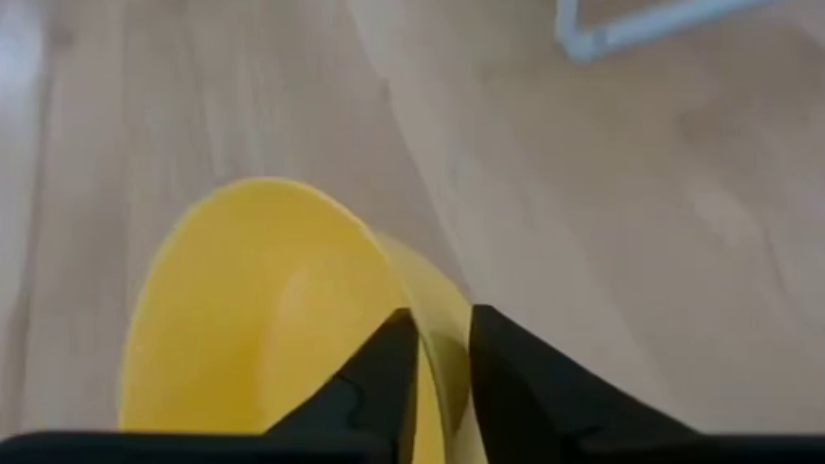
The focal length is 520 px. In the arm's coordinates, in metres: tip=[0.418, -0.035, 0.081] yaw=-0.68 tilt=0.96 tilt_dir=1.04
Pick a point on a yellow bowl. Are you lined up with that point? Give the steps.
Yellow bowl: at (278, 282)
Spot straight below the gripper: (437, 326)
Offset right in the picture ≈ -0.051 m
Offset up in the picture ≈ 0.032 m
Picture right, in the arm's axes = (cos(yaw), sin(yaw)) = (cos(-0.68), sin(-0.68)) = (0.778, -0.629)
Picture up, in the arm's axes = (-sin(yaw), cos(yaw)) = (0.629, 0.778)
Move = offset right × picture right + offset up × picture up = -0.051 × (0.778, -0.629) + 0.032 × (0.629, 0.778) = (-0.020, 0.057) m
Target = tip + move = (0.418, -0.035) + (-0.020, 0.057) = (0.398, 0.022) m
Distance to move = √((-0.020)² + 0.057²) = 0.060 m
Lined up (within 0.02 m)? 0.060 ≥ 0.02, so no
